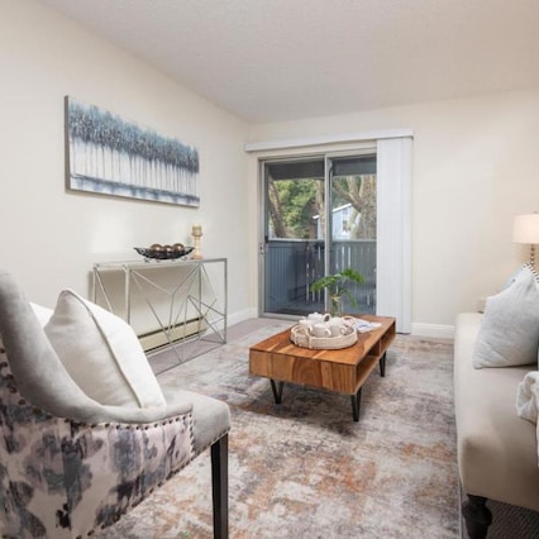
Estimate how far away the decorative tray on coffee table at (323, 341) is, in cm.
191.6
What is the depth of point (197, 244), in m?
3.134
